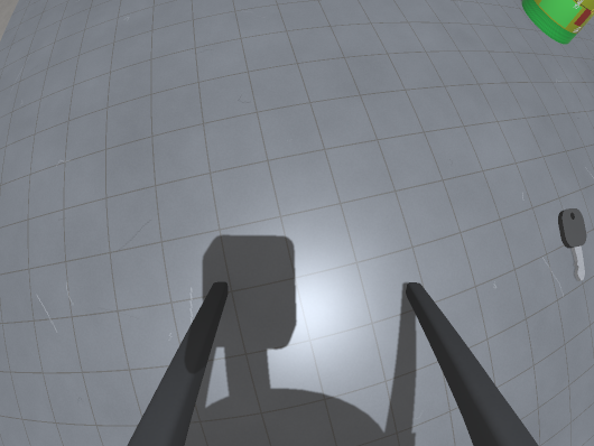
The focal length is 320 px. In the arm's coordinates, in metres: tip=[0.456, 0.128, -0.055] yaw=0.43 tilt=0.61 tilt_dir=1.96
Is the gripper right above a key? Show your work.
Key: pixel (574, 237)
Spot straight below the gripper: (318, 290)
Error right in the image ≈ 0.138 m
Error up in the image ≈ 0.018 m
Image right, in the arm's axes = (cos(yaw), sin(yaw)) = (cos(0.43), sin(0.43)) = (0.909, 0.417)
Image up, in the arm's axes = (-sin(yaw), cos(yaw)) = (-0.417, 0.909)
Move = error right × image right + error up × image up = 0.138 × (0.909, 0.417) + 0.018 × (-0.417, 0.909) = (0.118, 0.074) m
Target = tip + move = (0.456, 0.128) + (0.118, 0.074) = (0.574, 0.202) m
Distance to move = √(0.118² + 0.074²) = 0.139 m
Lined up (within 0.02 m)? 0.139 ≥ 0.02, so no
